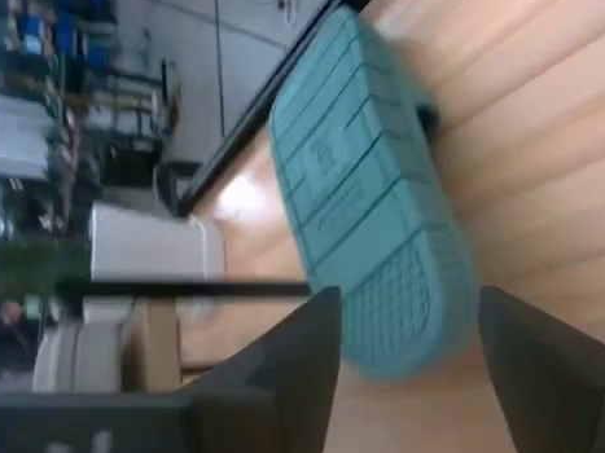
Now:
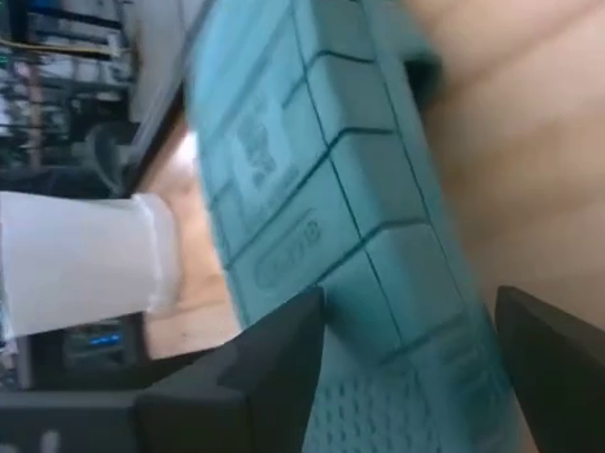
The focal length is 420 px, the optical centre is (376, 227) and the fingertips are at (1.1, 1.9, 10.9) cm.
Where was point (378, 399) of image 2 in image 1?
[398, 279]
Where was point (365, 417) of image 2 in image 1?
[386, 294]
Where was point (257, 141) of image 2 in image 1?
[325, 150]
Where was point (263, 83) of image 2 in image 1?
[331, 117]
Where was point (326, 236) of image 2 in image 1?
[366, 195]
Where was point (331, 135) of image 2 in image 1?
[375, 136]
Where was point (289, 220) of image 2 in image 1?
[343, 192]
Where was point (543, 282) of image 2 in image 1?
[506, 238]
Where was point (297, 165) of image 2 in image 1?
[351, 160]
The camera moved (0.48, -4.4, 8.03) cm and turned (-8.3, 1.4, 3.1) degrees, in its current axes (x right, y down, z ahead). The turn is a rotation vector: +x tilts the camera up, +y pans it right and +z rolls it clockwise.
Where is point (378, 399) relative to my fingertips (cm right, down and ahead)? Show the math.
In image 1: (398, 279)
Lens distortion: small
Corrected for the turn = (398, 279) rotated by (8.3, -1.4, -3.1) degrees = (389, 217)
Shift in y = 217 - 399 = -182 px
Pixels from centre = 217 - 227 = -10 px
Depth = (focal length * move down - pixels from centre * move ahead) / shift = (420 * (-4.4) - (-10) * 8.03) / (-182) = (-1848 - (-80.3)) / (-182) = -1767.7 / (-182) = 9.7 cm
Right of the camera = (x - centre x) * depth / focal length = (378 - 376) * 9.7 / 420 = 0.0 cm
Down from the camera = (y - centre y) * depth / focal length = (399 - 227) * 9.7 / 420 = 4.0 cm
From the fingertips = (right, down, depth) - fingertips = (0.0, 4.0, 9.7) - (1.1, 1.9, 10.9) = (-1.1, 2.1, -1.2) cm
Between the fingers? maybe
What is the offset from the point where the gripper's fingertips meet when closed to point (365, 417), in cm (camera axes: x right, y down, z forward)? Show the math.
In image 1: (386, 294)
Lens distortion: small
Corrected for the turn = (386, 294) rotated by (8.3, -1.4, -3.1) degrees = (378, 232)
Shift in y = 232 - 417 = -185 px
Pixels from centre = 232 - 227 = 5 px
Depth = (focal length * move down - pixels from centre * move ahead) / shift = (420 * (-4.4) - 5 * 8.03) / (-185) = (-1848 - 40.15) / (-185) = -1888.15 / (-185) = 10.2 cm
Right of the camera = (x - centre x) * depth / focal length = (365 - 376) * 10.2 / 420 = -0.3 cm
Down from the camera = (y - centre y) * depth / focal length = (417 - 227) * 10.2 / 420 = 4.6 cm
From the fingertips = (right, down, depth) - fingertips = (-0.3, 4.6, 10.2) - (1.1, 1.9, 10.9) = (-1.4, 2.7, -0.7) cm
Between the fingers? no
